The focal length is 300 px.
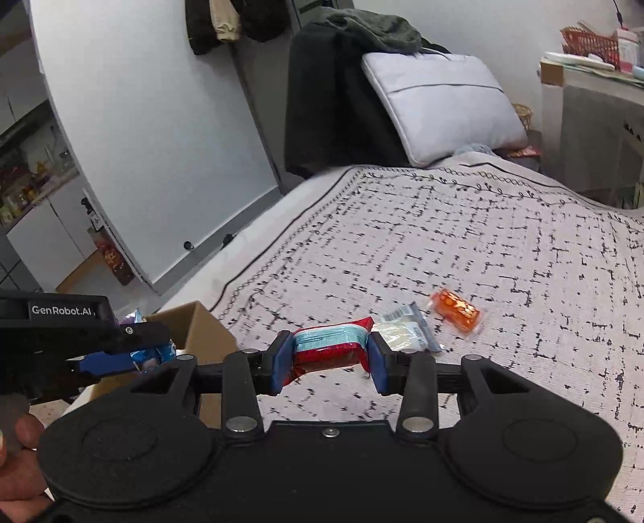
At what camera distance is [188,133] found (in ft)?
3.903

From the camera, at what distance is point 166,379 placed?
0.250ft

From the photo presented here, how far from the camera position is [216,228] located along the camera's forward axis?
145.0cm

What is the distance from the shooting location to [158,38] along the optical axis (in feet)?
2.901

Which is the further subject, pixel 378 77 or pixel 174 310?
pixel 378 77

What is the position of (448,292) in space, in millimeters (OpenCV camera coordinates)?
(120, 27, 288)

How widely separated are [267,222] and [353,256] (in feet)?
0.706

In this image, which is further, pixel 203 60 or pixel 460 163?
pixel 203 60

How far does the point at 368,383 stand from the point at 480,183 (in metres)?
0.364

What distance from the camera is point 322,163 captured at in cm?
63.5

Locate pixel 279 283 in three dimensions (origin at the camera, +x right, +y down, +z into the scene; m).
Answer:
(-0.071, 0.025, 0.417)

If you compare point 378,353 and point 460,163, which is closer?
point 378,353

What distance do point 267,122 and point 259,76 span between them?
0.258 meters

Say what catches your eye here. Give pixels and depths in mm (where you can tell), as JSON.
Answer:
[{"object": "grey cabinet", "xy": [596, 133]}, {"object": "pale yellow packet", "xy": [405, 332], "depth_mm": 273}, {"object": "orange packet", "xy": [457, 310], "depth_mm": 274}]

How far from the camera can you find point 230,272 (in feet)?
1.530

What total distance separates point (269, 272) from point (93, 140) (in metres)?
1.100

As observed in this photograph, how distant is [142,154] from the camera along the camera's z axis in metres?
1.055

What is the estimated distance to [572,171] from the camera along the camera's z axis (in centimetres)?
64.2
